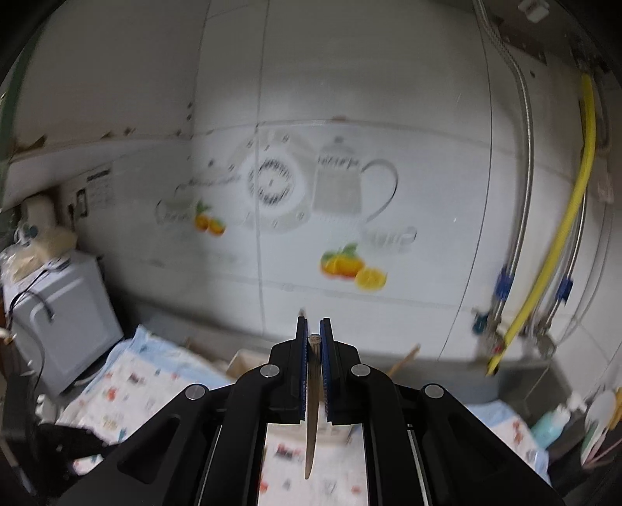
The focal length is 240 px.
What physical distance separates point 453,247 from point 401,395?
0.288 meters

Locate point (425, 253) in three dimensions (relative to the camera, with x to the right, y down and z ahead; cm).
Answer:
(16.2, -1.5, 30.8)

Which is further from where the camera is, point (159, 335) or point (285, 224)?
point (159, 335)

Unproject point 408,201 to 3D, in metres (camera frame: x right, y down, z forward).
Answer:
(0.129, -0.083, 0.287)

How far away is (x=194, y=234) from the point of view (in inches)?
15.34

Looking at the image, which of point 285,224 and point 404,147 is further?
point 285,224

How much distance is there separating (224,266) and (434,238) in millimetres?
338

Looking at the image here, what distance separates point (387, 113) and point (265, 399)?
318mm

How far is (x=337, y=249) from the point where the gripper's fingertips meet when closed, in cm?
22.0

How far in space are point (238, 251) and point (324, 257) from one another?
0.463 ft

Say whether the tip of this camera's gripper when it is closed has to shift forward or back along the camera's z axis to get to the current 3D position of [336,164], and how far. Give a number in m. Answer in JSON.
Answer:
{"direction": "forward", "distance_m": 0.164}

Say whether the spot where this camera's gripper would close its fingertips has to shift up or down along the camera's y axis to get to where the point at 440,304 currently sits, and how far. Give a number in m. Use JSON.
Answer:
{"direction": "down", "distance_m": 0.024}

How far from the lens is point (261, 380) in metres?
0.073

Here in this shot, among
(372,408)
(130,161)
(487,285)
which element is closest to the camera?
(372,408)

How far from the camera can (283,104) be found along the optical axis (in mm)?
274

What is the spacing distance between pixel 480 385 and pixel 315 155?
511mm

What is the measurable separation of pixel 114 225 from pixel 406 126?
25.45 inches

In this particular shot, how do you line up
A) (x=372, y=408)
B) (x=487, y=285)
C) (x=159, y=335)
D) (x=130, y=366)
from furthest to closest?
(x=159, y=335)
(x=130, y=366)
(x=487, y=285)
(x=372, y=408)

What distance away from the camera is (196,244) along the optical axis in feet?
1.298

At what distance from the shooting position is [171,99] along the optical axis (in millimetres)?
248

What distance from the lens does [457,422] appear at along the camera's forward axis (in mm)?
51

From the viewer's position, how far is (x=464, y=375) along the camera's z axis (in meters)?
0.341

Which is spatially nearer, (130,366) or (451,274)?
(451,274)

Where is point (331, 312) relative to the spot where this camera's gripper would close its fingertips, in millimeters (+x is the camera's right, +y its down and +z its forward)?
(32, 41, 253)

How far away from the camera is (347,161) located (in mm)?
287

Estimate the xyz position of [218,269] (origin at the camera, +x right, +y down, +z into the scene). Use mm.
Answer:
(-163, 8, 405)

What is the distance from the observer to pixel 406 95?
0.764 ft
